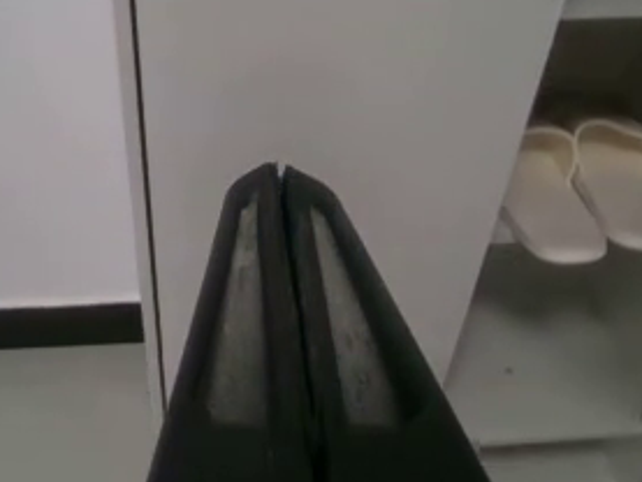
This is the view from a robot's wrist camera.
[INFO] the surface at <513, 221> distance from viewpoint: 0.785 meters
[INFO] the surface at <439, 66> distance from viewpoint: 0.543 meters
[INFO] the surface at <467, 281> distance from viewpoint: 0.700 meters
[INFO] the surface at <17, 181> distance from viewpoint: 0.922 meters
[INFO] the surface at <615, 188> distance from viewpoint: 0.832 meters
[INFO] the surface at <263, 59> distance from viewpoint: 0.509 meters
